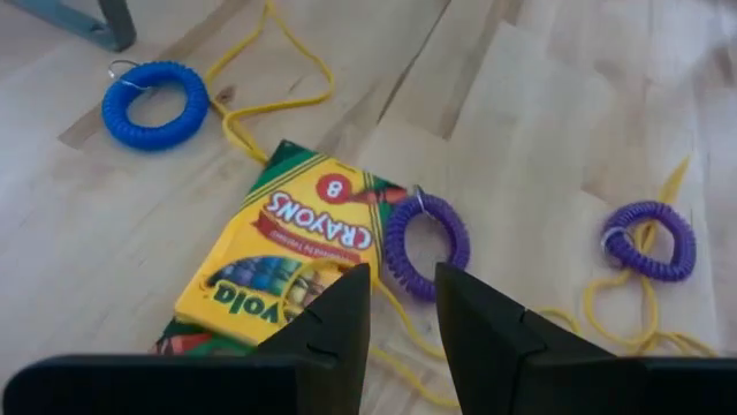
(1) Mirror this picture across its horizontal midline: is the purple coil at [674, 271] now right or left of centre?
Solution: Right
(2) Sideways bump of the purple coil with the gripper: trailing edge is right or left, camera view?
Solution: Left
